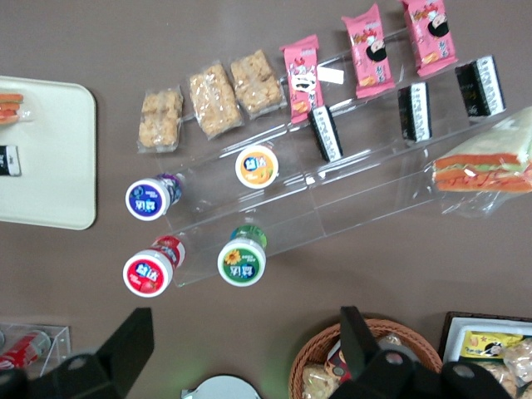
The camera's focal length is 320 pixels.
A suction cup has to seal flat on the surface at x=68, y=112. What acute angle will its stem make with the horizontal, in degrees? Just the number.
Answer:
90
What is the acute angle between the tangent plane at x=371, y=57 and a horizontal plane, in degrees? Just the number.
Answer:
5
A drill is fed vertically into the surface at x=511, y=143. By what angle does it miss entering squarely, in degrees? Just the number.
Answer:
81
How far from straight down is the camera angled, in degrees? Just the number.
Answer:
11
